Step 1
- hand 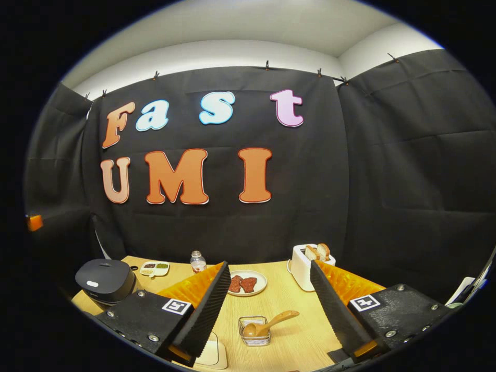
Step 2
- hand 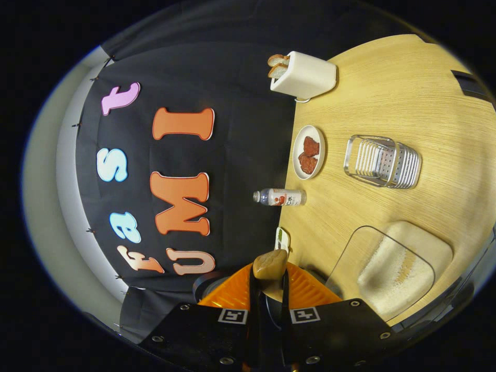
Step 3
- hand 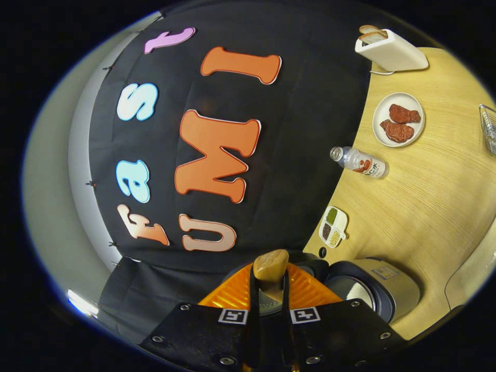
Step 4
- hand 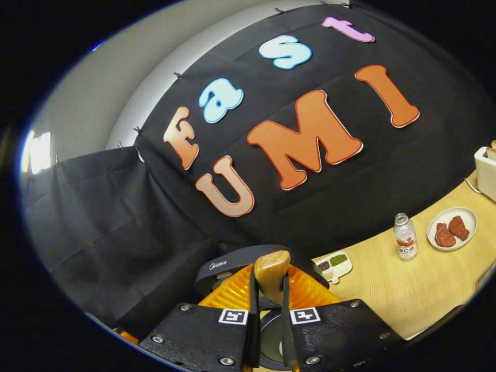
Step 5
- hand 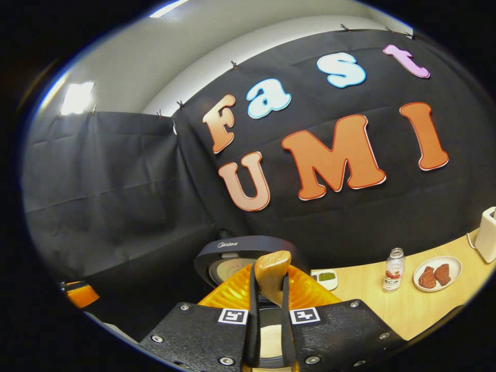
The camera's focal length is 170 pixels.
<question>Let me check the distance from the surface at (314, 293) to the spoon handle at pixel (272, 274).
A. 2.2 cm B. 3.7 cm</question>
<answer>B.</answer>
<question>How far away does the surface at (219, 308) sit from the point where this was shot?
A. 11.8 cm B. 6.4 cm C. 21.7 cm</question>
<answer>B.</answer>
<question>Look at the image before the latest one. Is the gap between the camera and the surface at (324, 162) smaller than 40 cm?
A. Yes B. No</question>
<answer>B.</answer>
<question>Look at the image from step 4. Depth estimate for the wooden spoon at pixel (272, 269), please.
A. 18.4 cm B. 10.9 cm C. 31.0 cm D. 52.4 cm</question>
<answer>B.</answer>
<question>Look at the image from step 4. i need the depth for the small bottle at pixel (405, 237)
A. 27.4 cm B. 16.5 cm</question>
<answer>A.</answer>
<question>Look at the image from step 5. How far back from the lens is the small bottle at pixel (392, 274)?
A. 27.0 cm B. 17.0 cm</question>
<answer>A.</answer>
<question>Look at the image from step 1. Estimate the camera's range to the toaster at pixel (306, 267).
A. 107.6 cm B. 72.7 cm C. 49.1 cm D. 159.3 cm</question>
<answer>C.</answer>
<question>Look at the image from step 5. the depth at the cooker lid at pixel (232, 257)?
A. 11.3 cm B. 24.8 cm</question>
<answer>B.</answer>
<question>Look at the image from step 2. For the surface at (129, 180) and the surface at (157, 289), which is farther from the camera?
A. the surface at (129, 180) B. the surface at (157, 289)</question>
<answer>B.</answer>
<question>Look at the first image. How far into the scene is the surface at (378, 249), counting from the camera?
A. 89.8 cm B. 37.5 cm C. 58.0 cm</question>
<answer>C.</answer>
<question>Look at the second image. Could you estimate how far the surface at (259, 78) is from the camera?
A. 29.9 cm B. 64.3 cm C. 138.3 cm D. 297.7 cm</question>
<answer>B.</answer>
